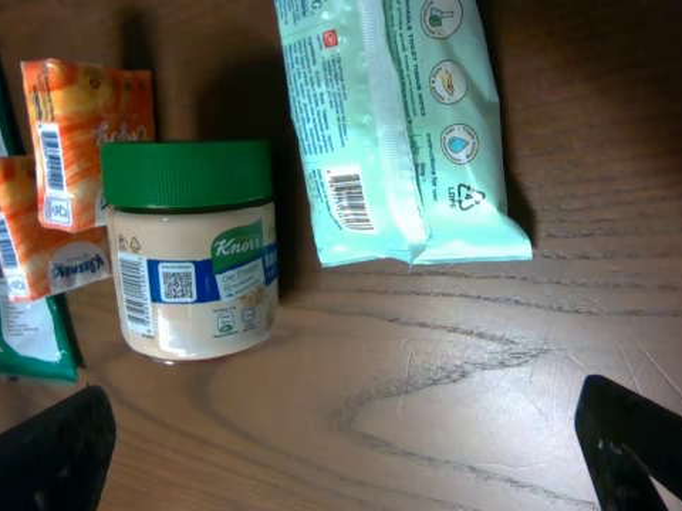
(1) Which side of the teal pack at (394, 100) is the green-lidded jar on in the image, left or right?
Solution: left
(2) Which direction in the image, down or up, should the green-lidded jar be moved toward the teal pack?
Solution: up
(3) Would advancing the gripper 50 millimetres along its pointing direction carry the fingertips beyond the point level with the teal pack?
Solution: no
